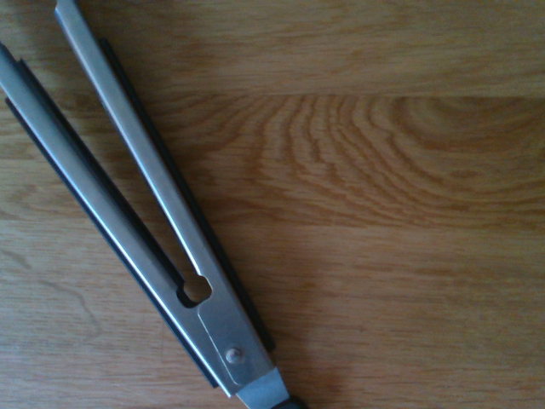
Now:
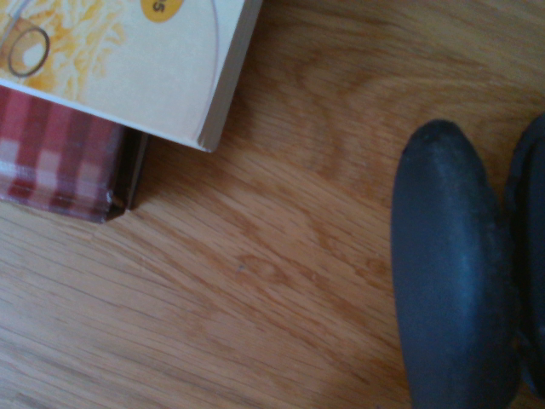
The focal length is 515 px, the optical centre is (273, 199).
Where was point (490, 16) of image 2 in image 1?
out of view
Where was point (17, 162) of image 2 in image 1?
out of view
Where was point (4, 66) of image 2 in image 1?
out of view
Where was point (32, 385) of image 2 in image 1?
out of view
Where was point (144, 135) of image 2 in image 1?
out of view
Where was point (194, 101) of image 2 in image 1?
out of view
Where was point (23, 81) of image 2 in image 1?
out of view
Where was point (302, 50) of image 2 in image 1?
out of view
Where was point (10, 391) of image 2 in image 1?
out of view
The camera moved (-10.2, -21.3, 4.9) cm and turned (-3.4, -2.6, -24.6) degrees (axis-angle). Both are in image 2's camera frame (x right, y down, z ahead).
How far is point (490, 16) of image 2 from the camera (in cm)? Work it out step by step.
In image 1: out of view, so can't triangulate
Depth ≈ 15.3 cm
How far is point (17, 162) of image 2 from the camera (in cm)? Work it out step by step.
In image 1: out of view, so can't triangulate
Depth ≈ 13.4 cm
